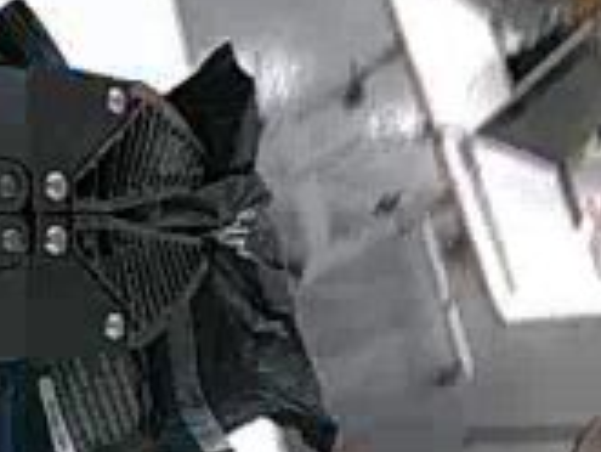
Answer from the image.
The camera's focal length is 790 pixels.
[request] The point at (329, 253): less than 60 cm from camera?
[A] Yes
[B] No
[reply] B
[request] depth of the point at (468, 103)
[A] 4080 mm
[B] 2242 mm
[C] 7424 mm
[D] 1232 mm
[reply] D
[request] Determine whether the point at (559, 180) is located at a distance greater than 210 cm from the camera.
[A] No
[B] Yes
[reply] A
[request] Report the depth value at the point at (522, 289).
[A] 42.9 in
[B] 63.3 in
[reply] A
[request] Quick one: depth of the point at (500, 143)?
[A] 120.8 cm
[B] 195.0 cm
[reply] A
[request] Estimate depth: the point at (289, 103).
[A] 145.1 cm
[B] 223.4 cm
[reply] B
